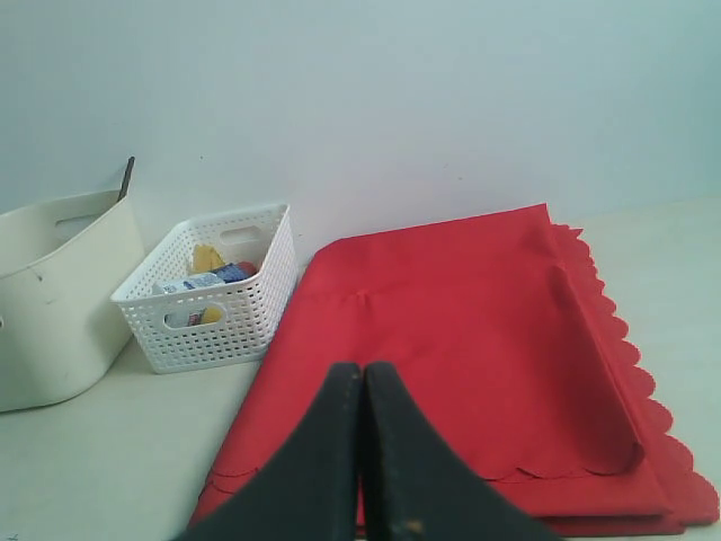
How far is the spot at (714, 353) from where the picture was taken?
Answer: Its depth is about 0.427 m.
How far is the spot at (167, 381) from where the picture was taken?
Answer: Its depth is about 0.533 m.
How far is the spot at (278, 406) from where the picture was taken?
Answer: Its depth is about 0.445 m.
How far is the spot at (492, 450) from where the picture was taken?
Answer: Its depth is about 0.372 m.
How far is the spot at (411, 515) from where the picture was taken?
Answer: Its depth is about 0.065 m.
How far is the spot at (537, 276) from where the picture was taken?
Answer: Its depth is about 0.534 m.
